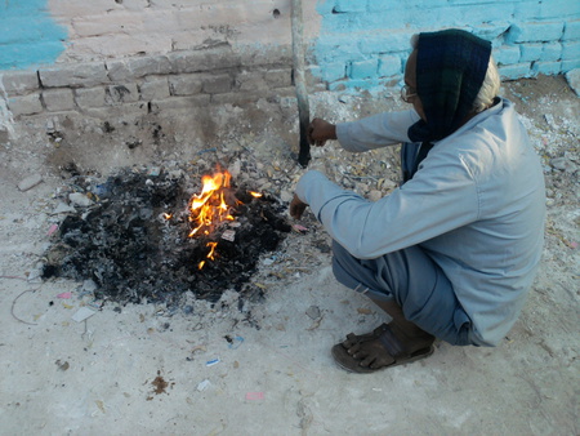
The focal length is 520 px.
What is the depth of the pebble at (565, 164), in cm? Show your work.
Endpoints: (550, 162), (578, 167)
Physical size ≈ 25.1 cm
Size in the image = sqrt((578 - 550)^2 + (167 - 162)^2) = 28 px
Distance = focal length * physical size / size in the image = 520 * 25.1 / 28 = 466.1 cm
